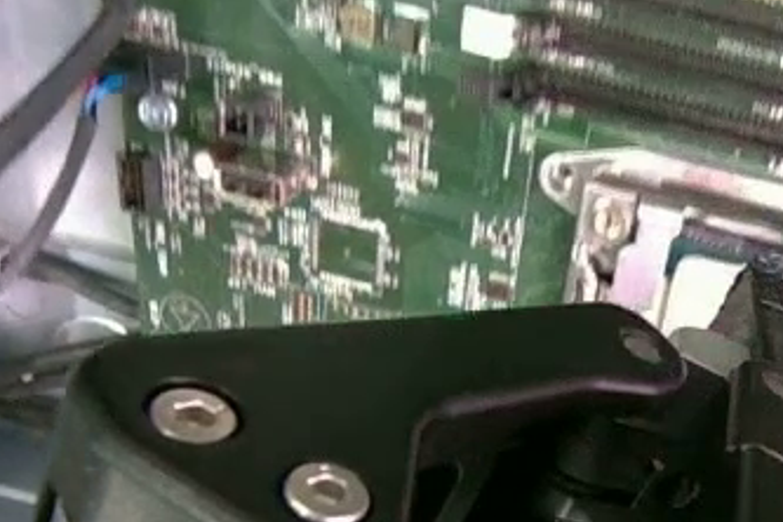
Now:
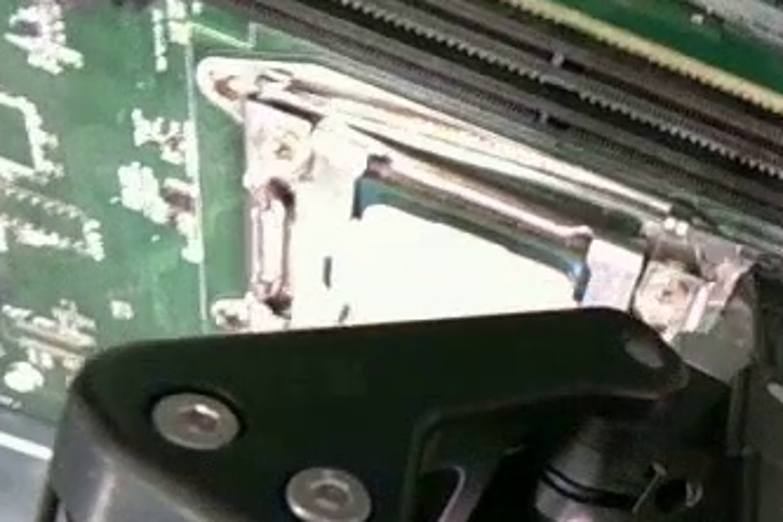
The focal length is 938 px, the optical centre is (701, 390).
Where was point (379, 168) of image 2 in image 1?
[691, 229]
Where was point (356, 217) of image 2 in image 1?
[668, 274]
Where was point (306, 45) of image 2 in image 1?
[634, 136]
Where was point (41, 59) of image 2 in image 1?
[404, 184]
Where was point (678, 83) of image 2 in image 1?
out of view
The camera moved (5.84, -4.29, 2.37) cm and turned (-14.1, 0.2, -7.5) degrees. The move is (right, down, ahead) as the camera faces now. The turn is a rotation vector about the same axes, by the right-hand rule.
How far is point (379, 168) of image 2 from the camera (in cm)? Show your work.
Match in image 1: (691, 229)
Lens distortion: small
Without the rotation = (691, 229) rotated by (14.1, -0.2, 7.5) degrees = (725, -24)
Parallax in x = 725 - 379 = 346 px
Pixels from centre = 725 - 701 = 24 px
Depth = (focal length * move right - pixels from centre * move ahead) / parallax = (938 * 5.84 - 24 * 2.37) / 346 = (5477.92 - 56.88) / 346 = 5421.04 / 346 = 15.7 cm
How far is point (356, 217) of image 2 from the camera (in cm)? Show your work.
Match in image 1: (668, 274)
Lens distortion: small
Without the rotation = (668, 274) rotated by (14.1, -0.2, 7.5) degrees = (695, 24)
Parallax in x = 695 - 356 = 339 px
Pixels from centre = 695 - 701 = -6 px
Depth = (focal length * move right - pixels from centre * move ahead) / parallax = (938 * 5.84 - (-6) * 2.37) / 339 = (5477.92 - (-14.22)) / 339 = 5492.14 / 339 = 16.2 cm
